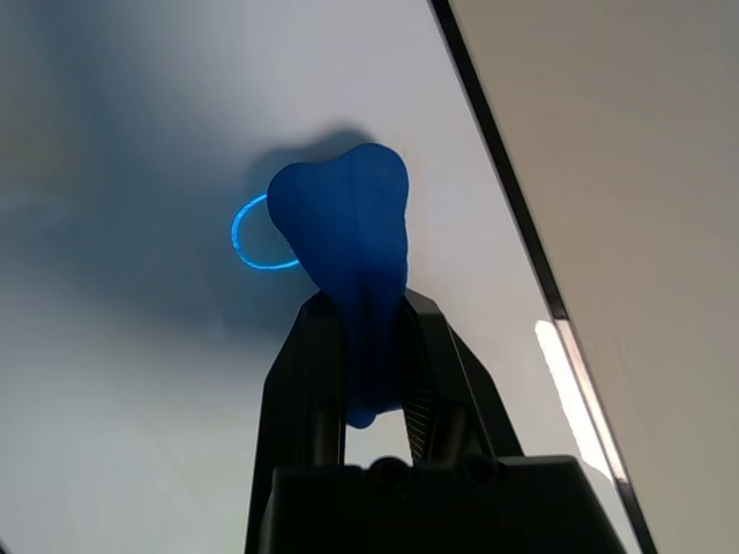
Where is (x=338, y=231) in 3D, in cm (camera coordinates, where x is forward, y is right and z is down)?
(12.5, -0.7, -1.2)

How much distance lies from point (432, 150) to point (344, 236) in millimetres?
51

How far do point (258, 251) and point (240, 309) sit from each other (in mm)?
24

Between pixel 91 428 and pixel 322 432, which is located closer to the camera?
pixel 322 432

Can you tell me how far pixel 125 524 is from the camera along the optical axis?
0.633ft

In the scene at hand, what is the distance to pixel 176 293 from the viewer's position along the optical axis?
166mm

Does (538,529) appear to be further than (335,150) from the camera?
No

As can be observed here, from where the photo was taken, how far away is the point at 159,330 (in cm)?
16.9

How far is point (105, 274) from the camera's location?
16.3 cm

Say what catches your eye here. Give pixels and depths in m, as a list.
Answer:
- blue eraser (341,219): 0.126 m

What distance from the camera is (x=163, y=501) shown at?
190 mm

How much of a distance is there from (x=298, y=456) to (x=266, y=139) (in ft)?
0.36

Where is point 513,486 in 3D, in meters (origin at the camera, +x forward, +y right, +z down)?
(0.066, 0.022, 0.031)

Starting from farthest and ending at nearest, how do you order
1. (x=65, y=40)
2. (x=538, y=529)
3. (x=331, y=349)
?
(x=65, y=40)
(x=331, y=349)
(x=538, y=529)

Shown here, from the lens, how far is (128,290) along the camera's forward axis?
165mm

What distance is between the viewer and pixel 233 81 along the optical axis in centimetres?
14.6

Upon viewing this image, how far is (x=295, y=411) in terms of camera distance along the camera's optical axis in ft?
0.27

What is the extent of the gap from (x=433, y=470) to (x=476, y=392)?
1.08 inches
